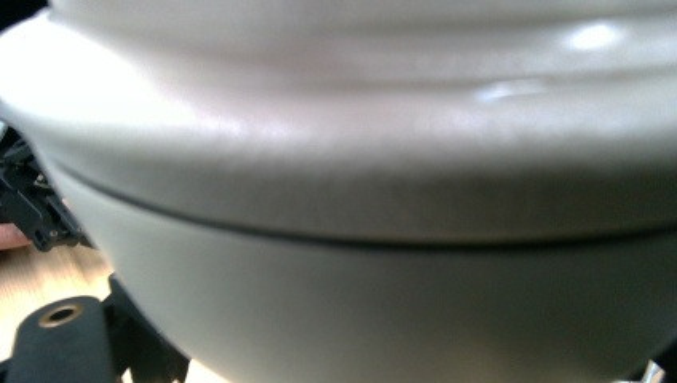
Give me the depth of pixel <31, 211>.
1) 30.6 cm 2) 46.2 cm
1
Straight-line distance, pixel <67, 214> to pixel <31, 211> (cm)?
2.6 cm
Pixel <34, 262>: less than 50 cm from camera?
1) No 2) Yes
2
